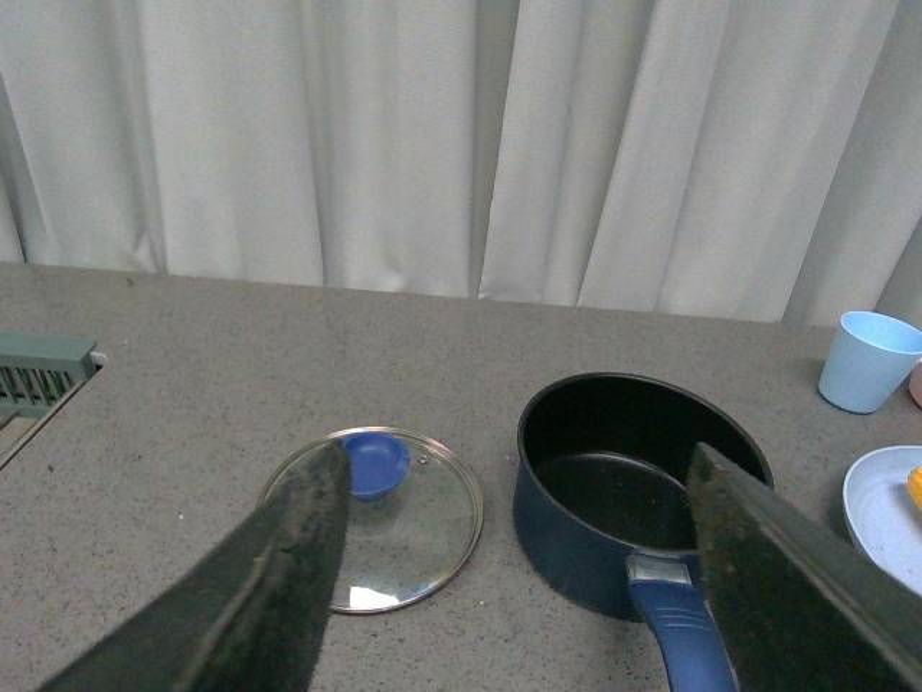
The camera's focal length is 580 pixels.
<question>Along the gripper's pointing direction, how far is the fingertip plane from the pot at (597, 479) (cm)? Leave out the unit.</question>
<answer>27.9</answer>
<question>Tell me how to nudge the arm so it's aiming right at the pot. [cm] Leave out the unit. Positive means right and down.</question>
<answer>(10.2, 25.7)</answer>
